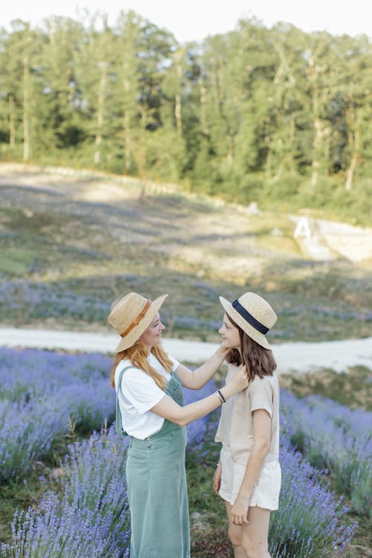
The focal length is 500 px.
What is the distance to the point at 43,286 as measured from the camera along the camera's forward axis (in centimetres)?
1970

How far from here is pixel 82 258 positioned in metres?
25.3

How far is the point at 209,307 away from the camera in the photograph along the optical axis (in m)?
19.4

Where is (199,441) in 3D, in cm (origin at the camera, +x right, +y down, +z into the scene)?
(14, 165, 501)

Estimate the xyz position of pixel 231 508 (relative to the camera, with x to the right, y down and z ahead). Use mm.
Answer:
(250, 1275, 2750)

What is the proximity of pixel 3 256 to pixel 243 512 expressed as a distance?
22942 millimetres

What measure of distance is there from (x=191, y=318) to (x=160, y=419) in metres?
14.9

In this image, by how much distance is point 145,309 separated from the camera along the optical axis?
271cm

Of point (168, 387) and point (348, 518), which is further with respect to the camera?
point (348, 518)

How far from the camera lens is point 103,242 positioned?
2894cm

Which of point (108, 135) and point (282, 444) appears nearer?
point (282, 444)

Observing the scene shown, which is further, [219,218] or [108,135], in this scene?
[108,135]

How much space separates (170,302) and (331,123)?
4641cm

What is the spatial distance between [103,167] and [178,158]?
8123 millimetres

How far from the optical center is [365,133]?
54.8 metres

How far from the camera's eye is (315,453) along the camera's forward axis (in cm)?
498

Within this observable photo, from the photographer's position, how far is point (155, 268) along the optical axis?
2491 centimetres

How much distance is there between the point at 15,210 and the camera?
3119 cm

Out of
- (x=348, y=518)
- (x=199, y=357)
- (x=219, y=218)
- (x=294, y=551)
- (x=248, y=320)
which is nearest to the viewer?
(x=248, y=320)

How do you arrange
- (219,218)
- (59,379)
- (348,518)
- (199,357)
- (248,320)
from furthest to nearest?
1. (219,218)
2. (199,357)
3. (59,379)
4. (348,518)
5. (248,320)

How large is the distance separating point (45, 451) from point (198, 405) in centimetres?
243

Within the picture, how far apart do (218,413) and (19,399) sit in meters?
2.40

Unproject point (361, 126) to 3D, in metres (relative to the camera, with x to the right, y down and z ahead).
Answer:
(19.47, -16.83, 54.78)
